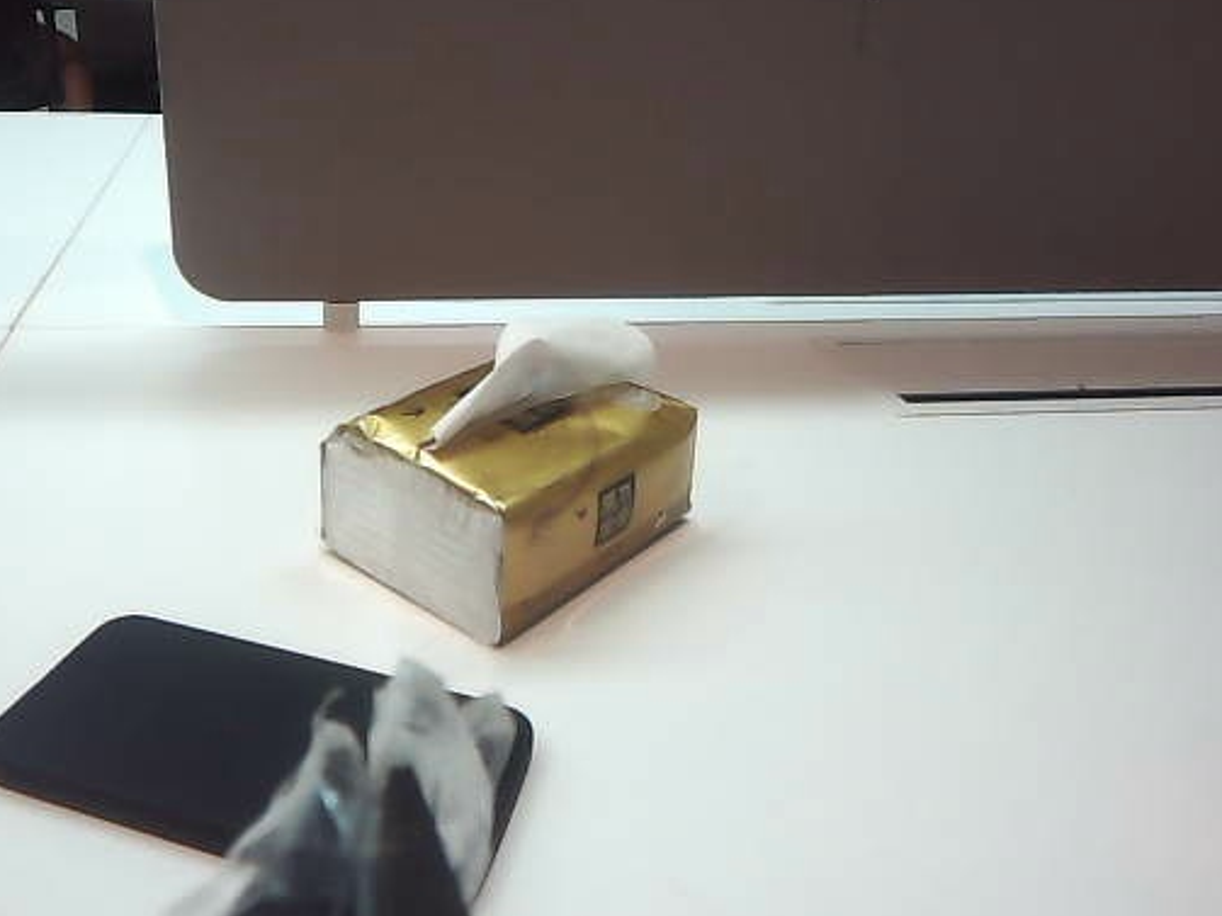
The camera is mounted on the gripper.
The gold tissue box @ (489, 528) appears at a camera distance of 15.5 inches.
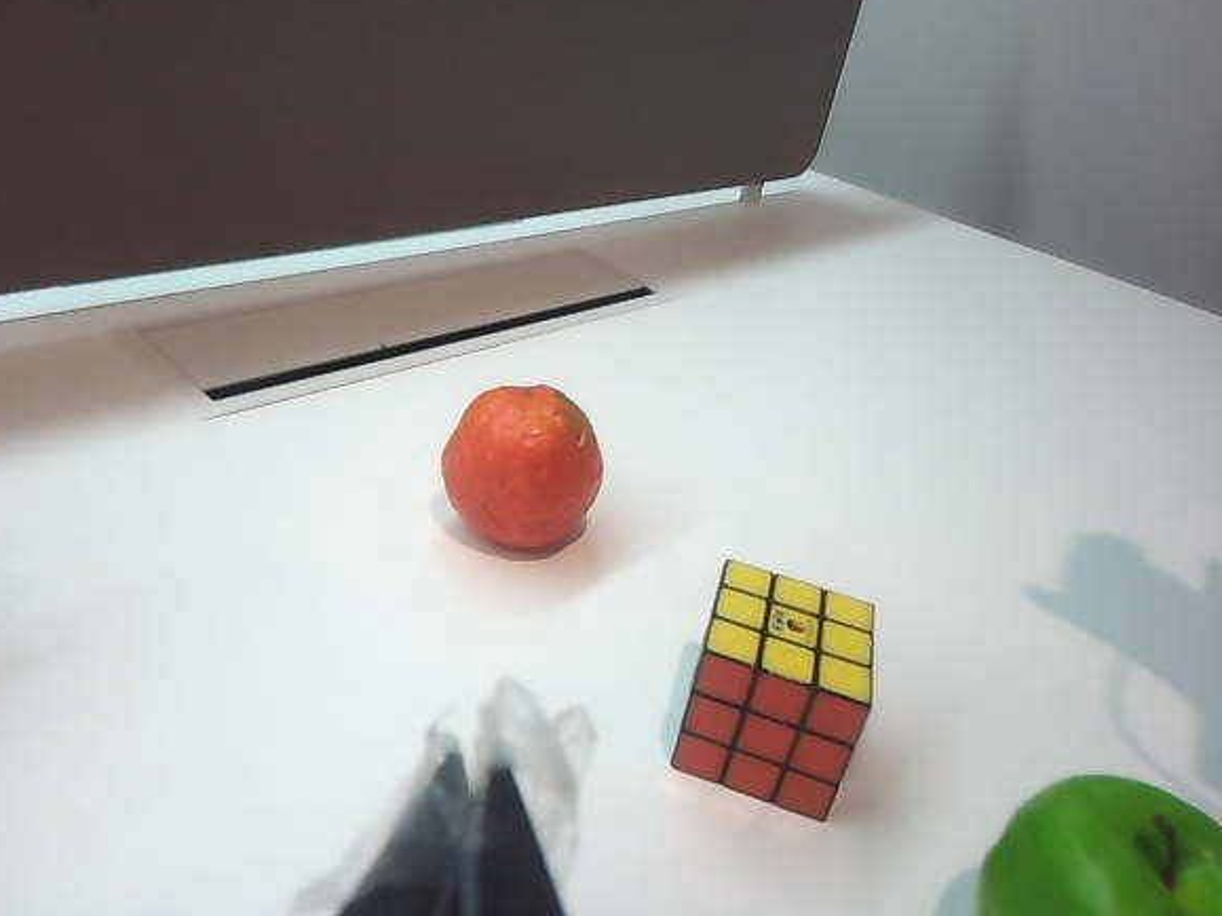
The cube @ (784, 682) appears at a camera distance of 12.6 inches.
